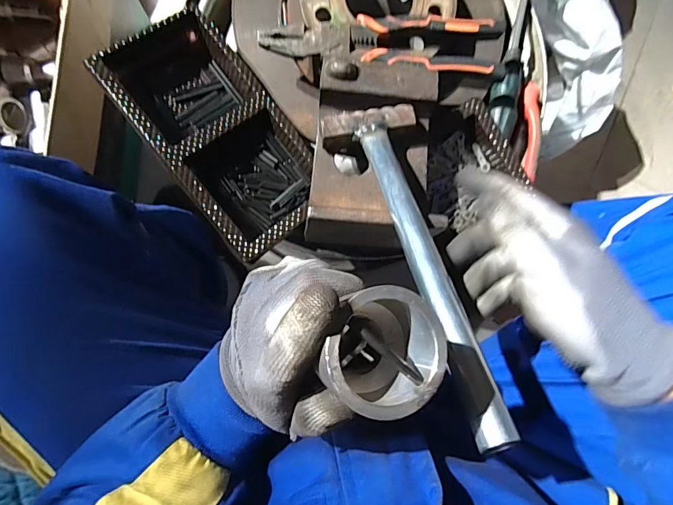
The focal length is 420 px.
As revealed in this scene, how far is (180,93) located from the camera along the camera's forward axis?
0.41 meters

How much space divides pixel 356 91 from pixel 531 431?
323 mm

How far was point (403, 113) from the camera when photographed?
35.5cm

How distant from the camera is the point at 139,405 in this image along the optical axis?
0.909ft

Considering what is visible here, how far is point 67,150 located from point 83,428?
0.33 meters

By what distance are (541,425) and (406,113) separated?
0.29 m

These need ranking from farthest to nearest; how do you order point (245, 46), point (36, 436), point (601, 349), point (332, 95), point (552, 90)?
1. point (552, 90)
2. point (245, 46)
3. point (332, 95)
4. point (36, 436)
5. point (601, 349)

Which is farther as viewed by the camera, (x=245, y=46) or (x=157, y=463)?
(x=245, y=46)

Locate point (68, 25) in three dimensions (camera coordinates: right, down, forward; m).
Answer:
(-0.293, -0.248, 0.462)

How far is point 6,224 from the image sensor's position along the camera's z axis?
10.10 inches

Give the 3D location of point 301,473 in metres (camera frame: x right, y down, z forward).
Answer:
(-0.022, 0.140, 0.270)

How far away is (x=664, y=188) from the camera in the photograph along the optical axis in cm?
82.9

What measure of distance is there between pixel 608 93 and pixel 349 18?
1.476ft

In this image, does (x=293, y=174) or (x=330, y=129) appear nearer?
(x=330, y=129)

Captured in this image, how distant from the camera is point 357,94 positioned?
35.4 centimetres

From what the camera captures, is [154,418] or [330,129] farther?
[330,129]

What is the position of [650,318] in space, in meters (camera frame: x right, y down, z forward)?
(0.175, 0.037, 0.237)

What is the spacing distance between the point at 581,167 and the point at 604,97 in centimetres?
22.4

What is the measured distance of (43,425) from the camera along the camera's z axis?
0.942 ft

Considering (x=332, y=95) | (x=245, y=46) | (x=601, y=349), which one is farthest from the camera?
(x=245, y=46)

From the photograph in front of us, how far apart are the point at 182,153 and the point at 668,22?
0.98 meters

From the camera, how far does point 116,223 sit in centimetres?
30.8

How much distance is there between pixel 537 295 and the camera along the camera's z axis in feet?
0.79
